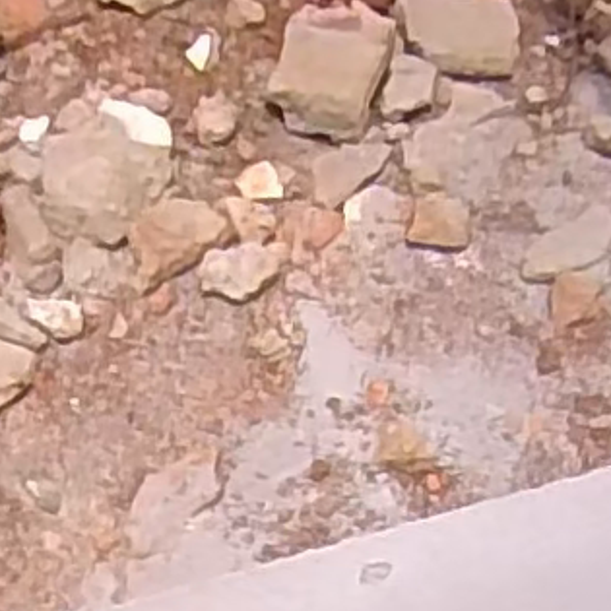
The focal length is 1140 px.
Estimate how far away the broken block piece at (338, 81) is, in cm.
88.6
